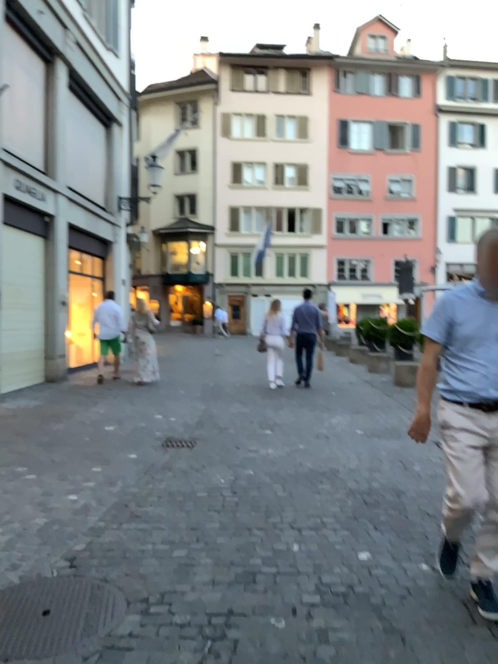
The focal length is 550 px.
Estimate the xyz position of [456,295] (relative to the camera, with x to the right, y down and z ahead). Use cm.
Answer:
(99, -14, 262)

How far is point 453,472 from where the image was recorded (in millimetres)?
2516

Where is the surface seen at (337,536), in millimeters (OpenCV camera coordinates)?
(522, 1240, 3240)

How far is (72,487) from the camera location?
13.8ft

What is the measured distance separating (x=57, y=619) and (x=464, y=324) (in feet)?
7.37

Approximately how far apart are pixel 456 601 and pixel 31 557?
7.24 feet

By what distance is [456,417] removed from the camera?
8.34ft

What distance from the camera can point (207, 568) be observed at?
9.41ft

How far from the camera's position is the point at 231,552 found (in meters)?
3.05

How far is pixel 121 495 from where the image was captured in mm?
4023

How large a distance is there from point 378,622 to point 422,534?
1.08m

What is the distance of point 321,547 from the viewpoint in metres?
3.10

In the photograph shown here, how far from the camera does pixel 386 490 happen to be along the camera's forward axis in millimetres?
4105

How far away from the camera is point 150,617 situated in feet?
7.96

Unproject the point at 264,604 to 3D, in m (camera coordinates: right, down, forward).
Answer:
(0.07, 1.26, 2.50)
